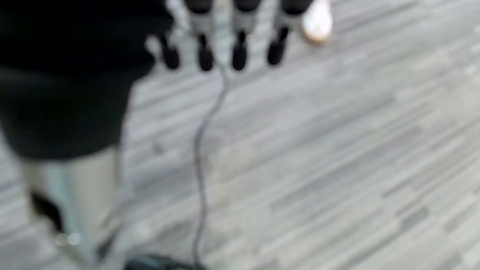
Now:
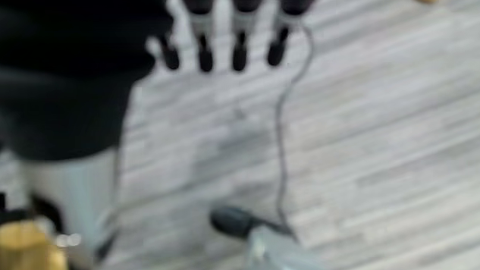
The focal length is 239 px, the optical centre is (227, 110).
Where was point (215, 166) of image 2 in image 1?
[132, 209]
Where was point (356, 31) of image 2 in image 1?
[262, 68]
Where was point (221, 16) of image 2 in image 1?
hidden
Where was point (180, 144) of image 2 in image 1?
hidden
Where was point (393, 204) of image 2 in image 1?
[302, 224]
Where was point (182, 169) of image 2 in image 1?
hidden
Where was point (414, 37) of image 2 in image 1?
[308, 73]
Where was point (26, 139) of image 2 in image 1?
on the gripper
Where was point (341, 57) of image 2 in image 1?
[251, 90]
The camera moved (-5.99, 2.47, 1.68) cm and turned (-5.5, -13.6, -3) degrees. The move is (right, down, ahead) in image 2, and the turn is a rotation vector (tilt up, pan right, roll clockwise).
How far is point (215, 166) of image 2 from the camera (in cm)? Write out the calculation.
In image 1: (132, 209)
Lens distortion: small
With the camera's turn undone = (132, 209) rotated by (5.5, 13.6, 3) degrees = (191, 175)
Disparity in x = 191 - 215 = -24 px
Pixels from centre = 191 - 227 = -36 px
Depth = (focal length * move right - pixels from centre * move ahead) / disparity = (239 * (-5.99) - (-36) * 1.68) / (-24) = (-1431.61 - (-60.48)) / (-24) = -1371.13 / (-24) = 57.1 cm
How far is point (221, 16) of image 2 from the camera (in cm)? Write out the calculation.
In image 1: hidden, so can't triangulate
Depth: about 69.0 cm
